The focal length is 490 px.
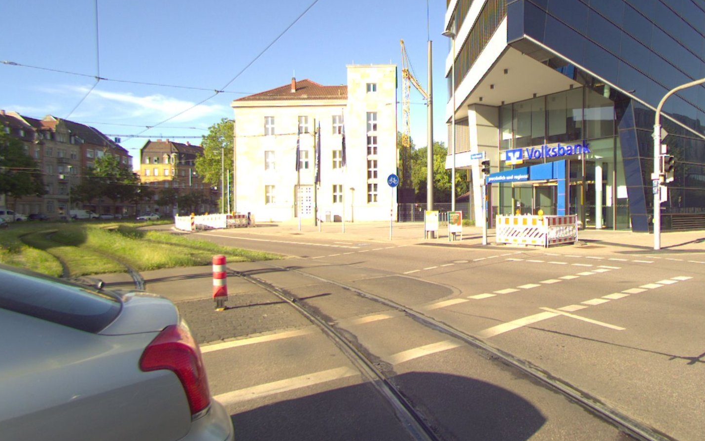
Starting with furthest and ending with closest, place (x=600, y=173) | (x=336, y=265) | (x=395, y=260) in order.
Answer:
(x=600, y=173) > (x=395, y=260) > (x=336, y=265)

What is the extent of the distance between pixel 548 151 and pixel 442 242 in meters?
15.3

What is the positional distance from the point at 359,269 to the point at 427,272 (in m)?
1.82

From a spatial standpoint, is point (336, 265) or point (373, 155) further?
point (373, 155)

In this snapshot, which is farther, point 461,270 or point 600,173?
point 600,173

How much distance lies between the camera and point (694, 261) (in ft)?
36.9

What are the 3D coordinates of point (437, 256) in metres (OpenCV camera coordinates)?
(2.53, 1.02, 14.37)

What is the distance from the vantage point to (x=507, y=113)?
33.5 metres

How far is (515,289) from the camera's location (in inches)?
329

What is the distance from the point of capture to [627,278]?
29.8ft

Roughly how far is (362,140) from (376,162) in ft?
8.60

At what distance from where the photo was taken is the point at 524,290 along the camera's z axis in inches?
327

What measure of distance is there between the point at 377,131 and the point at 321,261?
36.7m

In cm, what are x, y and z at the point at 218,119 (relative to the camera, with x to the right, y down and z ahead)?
(-2089, -1524, 7821)

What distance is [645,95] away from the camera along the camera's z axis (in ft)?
74.5

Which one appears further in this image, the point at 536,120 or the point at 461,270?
the point at 536,120

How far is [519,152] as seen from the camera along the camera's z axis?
32.0m

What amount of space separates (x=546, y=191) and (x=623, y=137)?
43.0 feet

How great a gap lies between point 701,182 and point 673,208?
3521 millimetres

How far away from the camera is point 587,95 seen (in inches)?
1146

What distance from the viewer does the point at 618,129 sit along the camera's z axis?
86.0 feet

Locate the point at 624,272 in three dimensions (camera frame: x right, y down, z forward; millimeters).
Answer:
(5679, 1041, 9865)

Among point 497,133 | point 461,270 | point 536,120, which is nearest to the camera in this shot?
point 461,270
